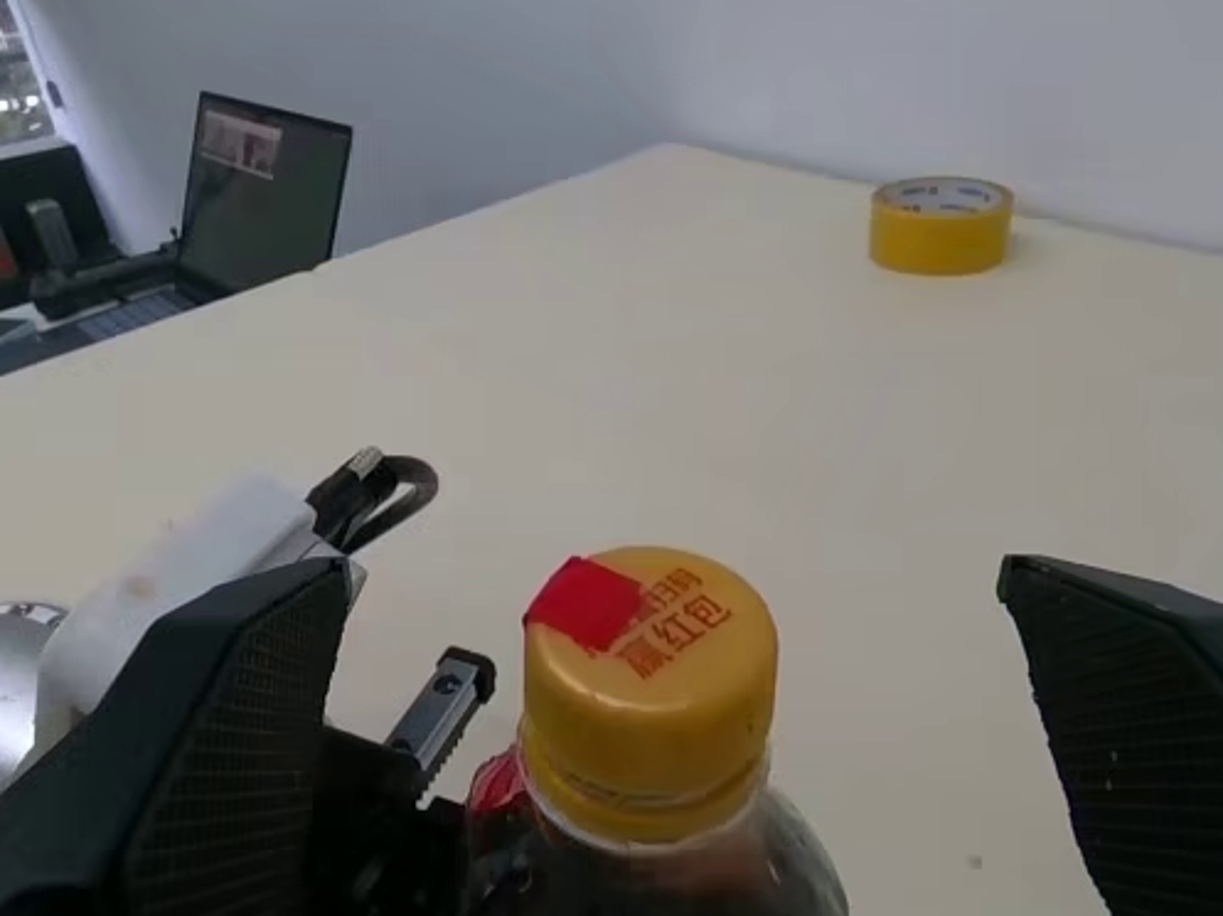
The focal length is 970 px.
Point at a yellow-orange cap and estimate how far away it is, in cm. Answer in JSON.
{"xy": [645, 730], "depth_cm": 9.3}
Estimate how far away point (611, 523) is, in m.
0.439
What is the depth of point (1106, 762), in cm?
8.5
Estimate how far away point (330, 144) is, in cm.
95.1
